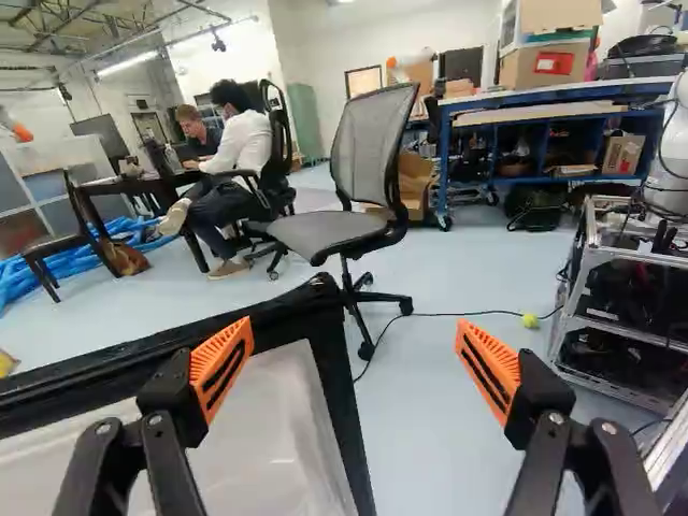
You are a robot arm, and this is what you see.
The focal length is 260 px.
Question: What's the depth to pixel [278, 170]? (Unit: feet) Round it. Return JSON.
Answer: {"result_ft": 6}

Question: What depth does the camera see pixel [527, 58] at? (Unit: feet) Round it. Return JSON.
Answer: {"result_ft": 5}

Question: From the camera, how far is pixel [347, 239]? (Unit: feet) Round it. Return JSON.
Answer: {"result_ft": 3}

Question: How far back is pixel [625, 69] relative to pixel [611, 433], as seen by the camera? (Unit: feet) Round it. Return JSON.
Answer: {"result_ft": 5}

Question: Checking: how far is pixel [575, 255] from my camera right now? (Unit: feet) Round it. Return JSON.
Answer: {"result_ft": 3}

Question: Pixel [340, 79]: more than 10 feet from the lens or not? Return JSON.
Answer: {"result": true}

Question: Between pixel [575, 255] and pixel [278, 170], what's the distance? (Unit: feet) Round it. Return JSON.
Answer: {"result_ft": 6}

